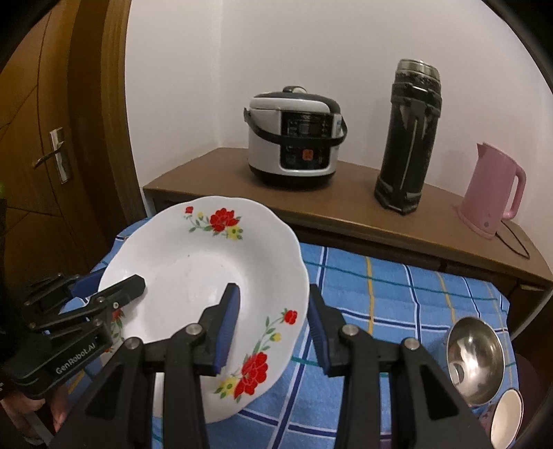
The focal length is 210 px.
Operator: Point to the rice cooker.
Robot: (293, 138)
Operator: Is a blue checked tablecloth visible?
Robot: Yes.
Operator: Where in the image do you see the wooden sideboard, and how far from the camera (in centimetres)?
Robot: (345, 204), 40.2 centimetres
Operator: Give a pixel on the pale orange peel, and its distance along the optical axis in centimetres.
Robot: I can't spot any pale orange peel.
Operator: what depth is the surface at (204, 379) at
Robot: 9.7 centimetres.
